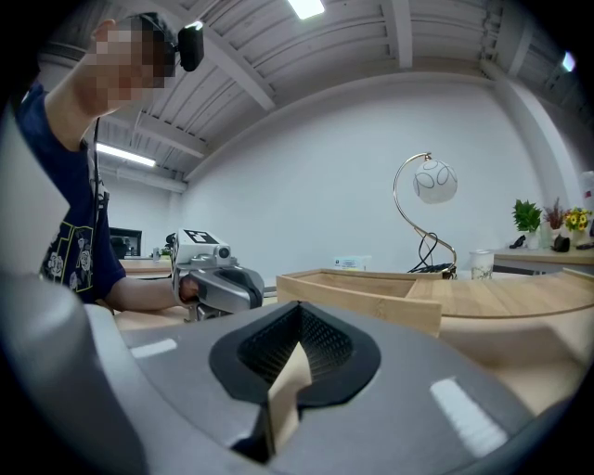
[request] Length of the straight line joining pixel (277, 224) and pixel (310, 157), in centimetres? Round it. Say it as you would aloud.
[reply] seventy-six centimetres
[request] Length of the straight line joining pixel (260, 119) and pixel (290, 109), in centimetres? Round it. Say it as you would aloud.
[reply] forty-five centimetres
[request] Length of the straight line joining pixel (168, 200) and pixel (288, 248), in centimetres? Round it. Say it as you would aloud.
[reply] three hundred thirty centimetres
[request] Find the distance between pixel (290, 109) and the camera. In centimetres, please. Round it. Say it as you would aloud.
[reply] one hundred forty-nine centimetres
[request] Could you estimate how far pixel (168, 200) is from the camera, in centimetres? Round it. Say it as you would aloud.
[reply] two hundred fifty-six centimetres
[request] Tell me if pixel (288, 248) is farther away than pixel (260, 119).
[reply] no
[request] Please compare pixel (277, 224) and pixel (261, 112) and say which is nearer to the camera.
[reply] pixel (277, 224)
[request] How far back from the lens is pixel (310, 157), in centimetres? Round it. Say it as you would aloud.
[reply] one hundred thirty centimetres
